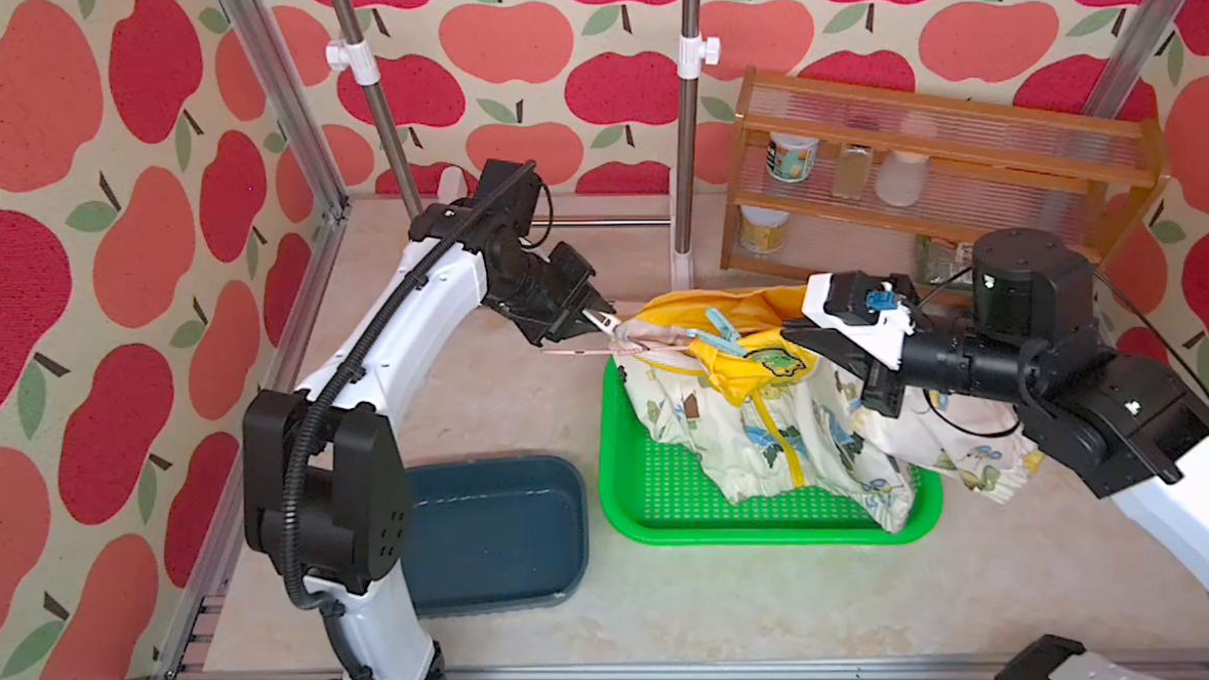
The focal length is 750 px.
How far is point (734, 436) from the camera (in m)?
0.89
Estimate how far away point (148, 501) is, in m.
0.82
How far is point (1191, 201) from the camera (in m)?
0.96
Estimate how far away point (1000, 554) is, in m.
0.87
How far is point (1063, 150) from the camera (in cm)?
119.3
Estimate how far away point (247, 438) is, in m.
0.48
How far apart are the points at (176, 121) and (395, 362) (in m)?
0.56
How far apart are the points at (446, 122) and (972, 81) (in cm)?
79.5
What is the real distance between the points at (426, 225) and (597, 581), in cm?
46.7
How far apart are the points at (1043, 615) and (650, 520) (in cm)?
44.5
